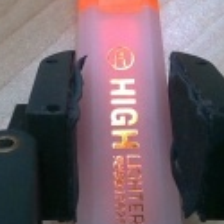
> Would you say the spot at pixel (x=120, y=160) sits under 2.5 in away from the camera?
No
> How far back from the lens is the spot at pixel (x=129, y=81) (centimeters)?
Somewhere near 9.6 cm.
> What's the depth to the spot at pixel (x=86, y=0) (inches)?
Looks like 4.0 in.
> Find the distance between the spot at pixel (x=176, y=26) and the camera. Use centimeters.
It's about 12.5 cm away.
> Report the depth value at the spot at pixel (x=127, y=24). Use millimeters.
It's about 100 mm away.
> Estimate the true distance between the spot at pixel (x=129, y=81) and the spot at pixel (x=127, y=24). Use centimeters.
1.6 cm or so.
